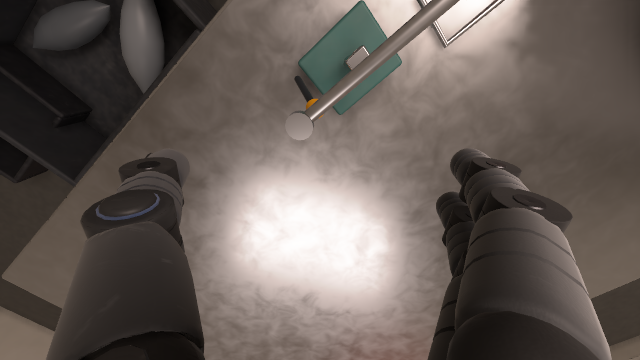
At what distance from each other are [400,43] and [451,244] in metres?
0.190

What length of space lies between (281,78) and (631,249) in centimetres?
99.8

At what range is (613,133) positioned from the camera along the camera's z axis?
1.671 ft

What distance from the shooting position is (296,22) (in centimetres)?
42.1

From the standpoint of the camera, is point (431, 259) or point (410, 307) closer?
point (431, 259)

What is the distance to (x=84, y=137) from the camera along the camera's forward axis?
124.1cm

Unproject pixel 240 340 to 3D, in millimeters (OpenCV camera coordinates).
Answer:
(-266, 536, 810)

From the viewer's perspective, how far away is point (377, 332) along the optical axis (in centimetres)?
79.5

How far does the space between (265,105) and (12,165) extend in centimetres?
174.6

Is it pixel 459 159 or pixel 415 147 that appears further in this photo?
pixel 415 147

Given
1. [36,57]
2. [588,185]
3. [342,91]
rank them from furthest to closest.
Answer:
[36,57] > [588,185] > [342,91]

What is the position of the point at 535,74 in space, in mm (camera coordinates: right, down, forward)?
(408, -200, 459)

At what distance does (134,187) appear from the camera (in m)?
0.101

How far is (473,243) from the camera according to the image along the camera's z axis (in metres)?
0.075

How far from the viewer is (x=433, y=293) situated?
28.21 inches

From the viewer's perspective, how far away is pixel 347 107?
44.5cm

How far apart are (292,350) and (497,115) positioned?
91.7 cm

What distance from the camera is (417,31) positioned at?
220 millimetres

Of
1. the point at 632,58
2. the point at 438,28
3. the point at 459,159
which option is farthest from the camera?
the point at 632,58

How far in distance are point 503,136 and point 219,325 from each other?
0.939m

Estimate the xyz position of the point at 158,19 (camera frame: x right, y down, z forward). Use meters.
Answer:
(-0.697, -0.692, 1.045)

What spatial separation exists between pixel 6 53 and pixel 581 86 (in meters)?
2.058

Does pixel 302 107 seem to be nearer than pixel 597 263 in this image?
Yes
